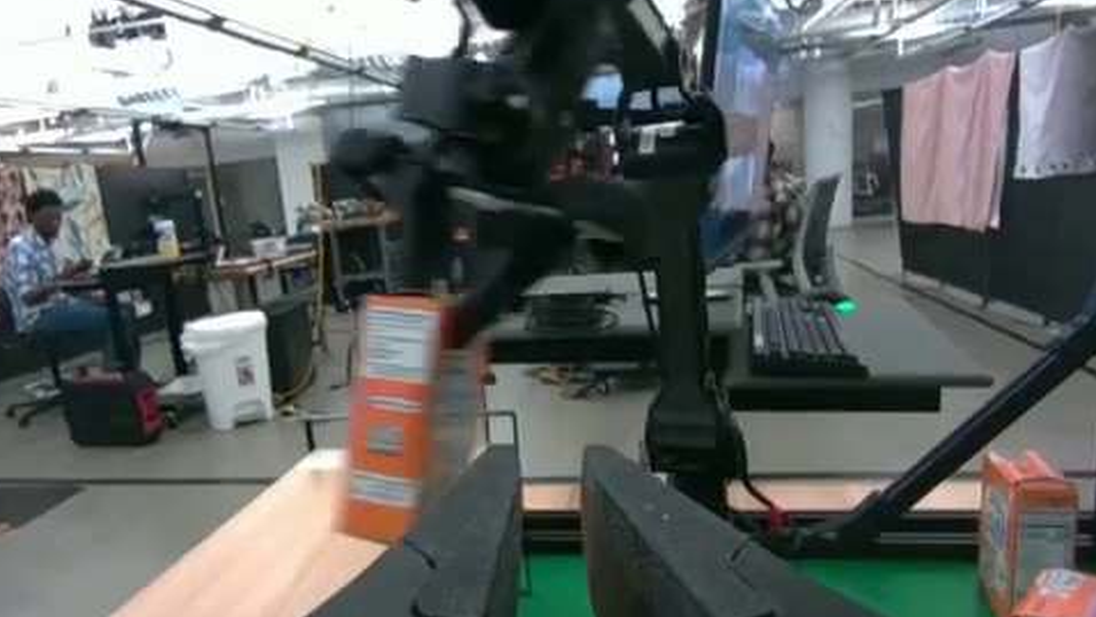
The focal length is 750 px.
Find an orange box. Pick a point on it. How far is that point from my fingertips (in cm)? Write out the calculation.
Where the fingertips would meet: pixel (552, 476), depth ≈ 11.0 cm
Orange box: pixel (1030, 498), depth ≈ 54.3 cm
Ahead = object depth − fingertip depth = 54.3 − 11.0 = 43.3 cm
Right of the fingertips ≈ 39.4 cm
Down from the fingertips ≈ 9.3 cm
Total distance = √(ahead² + right² + down²) = √(43.3² + 39.4² + 9.3²) = 59.3 cm
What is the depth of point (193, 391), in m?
4.11
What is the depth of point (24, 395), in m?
5.05
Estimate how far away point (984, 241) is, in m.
4.77
